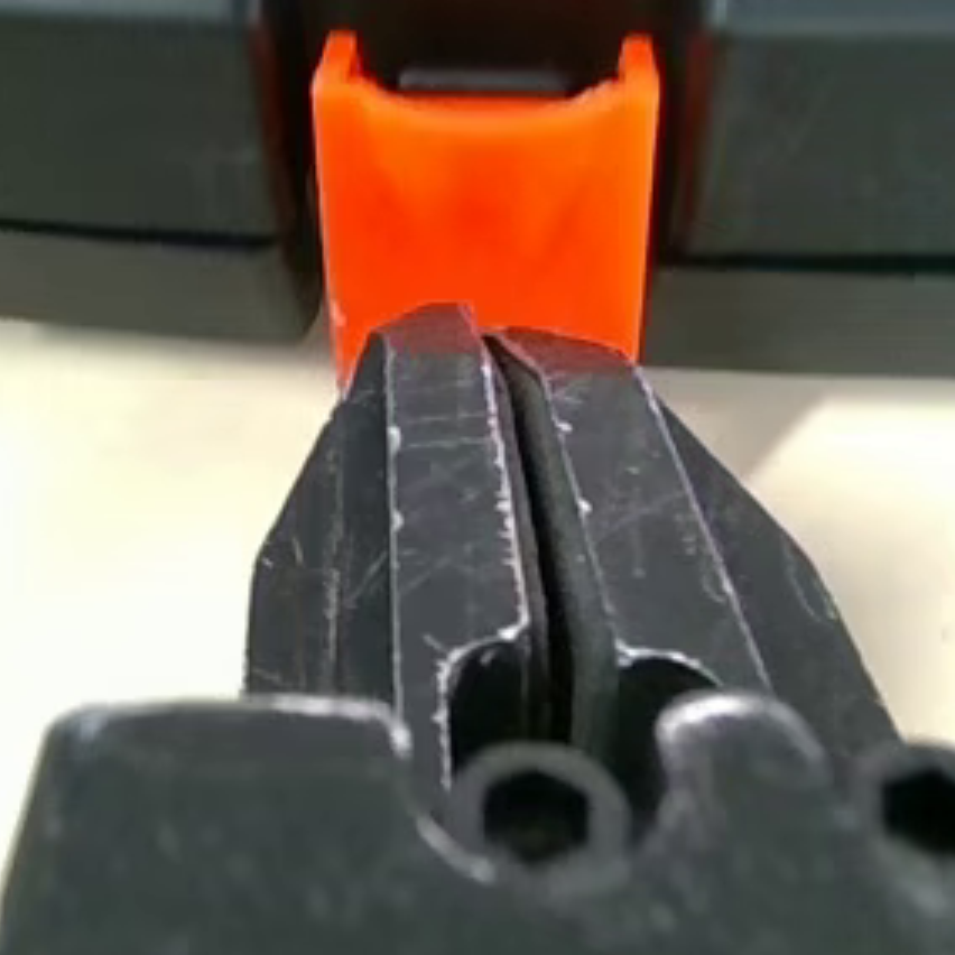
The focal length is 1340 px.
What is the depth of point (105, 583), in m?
0.14
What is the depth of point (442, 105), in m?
0.12
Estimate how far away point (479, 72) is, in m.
0.12
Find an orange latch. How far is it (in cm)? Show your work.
Location: (479, 176)
Endpoints: (317, 205), (654, 205)
Apparent size = 654 - 317 = 337 px
True size ≈ 2.7 cm
Depth = focal length · true size / apparent size = 1340 · 2.7 / 337 = 10.7 cm
